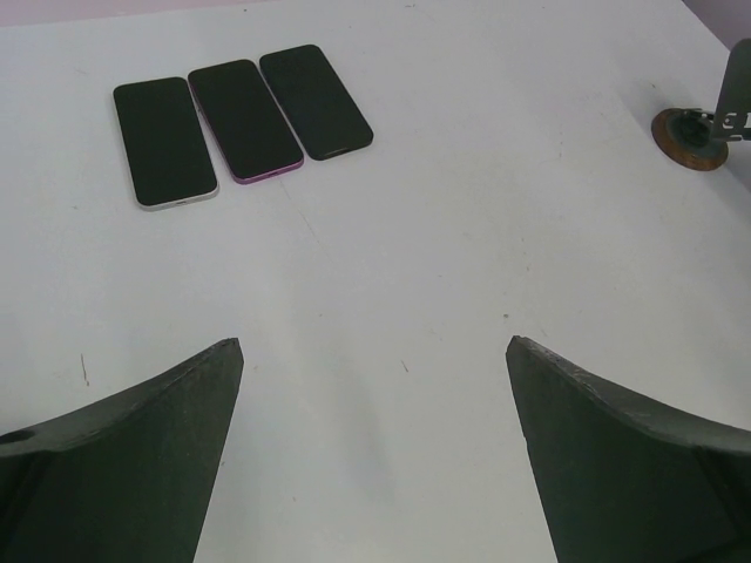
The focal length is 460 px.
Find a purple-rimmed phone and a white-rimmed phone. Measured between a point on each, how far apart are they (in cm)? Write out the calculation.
Purple-rimmed phone: at (244, 120), depth ≈ 44.6 cm
White-rimmed phone: at (164, 141), depth ≈ 42.0 cm
Offset in the image plane ≈ 7.2 cm
Depth offset = 44.6 - 42.0 = 2.6 cm
Total distance = sqrt(offset in the image plane^2 + depth offset^2) = sqrt(7.2^2 + 2.6^2) = 7.7 cm
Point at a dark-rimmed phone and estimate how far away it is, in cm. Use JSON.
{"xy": [315, 103], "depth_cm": 47.3}
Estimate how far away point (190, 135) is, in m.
0.428
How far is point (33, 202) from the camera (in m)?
0.381
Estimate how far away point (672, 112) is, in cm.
55.2
